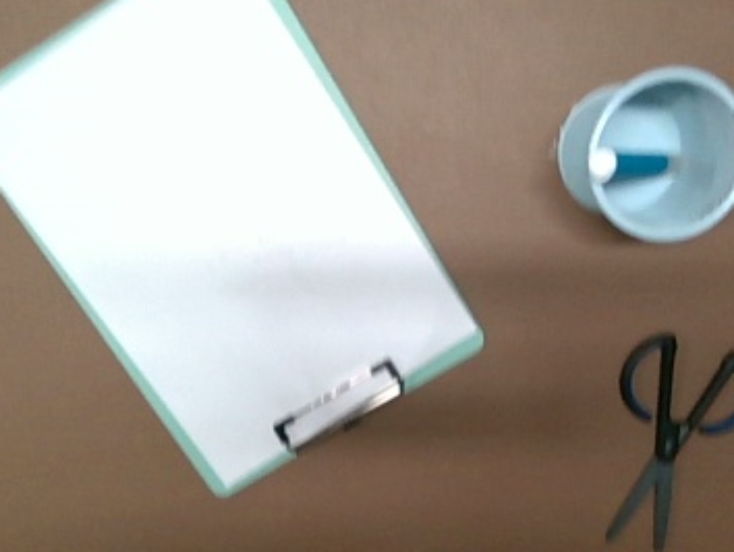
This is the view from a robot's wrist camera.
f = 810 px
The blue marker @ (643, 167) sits 50.1 centimetres from the camera.
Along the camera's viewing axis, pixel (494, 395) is 55.2 centimetres out.
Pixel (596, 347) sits 54.3 centimetres from the camera.
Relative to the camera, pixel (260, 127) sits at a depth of 53.1 centimetres.
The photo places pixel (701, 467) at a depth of 55.2 centimetres.
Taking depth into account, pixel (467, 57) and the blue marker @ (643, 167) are 13.1 centimetres apart.
